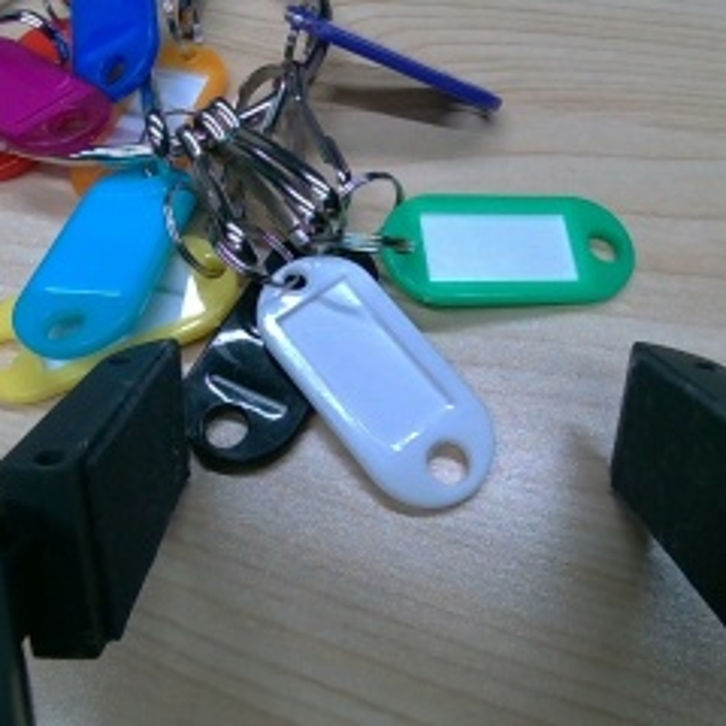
Is a rightward move in the image the correct choice for getting from the yellow tag at pixel x=10, y=364 to the black tag at pixel x=237, y=400?
(A) yes (B) no
A
Suppose the white tag at pixel x=382, y=376 is pushed on its left side, camera view. Does it slide toward the light blue tag at pixel x=98, y=264?
(A) no (B) yes
A
Viewing this photo on a small screen that starts at the top and scrolls down, which of the magenta tag at pixel x=10, y=92 or the yellow tag at pixel x=10, y=364 comes into view last?
(A) the yellow tag (B) the magenta tag
A
Which way, left or right in the camera view, would the white tag at pixel x=382, y=376 need to slide to close the horizontal gap with the light blue tag at pixel x=98, y=264?
(A) left (B) right
A
From the camera's view, which side of the yellow tag at pixel x=10, y=364 faces away from the green tag at pixel x=503, y=246, right or left, so a sideways reach there won't hit the green tag at pixel x=503, y=246?
(A) right (B) left
B
Imagine arms parked at each side of the frame. Which arm, left or right, would need to stretch less to reach the green tag at pixel x=503, y=246?
(A) left (B) right
B
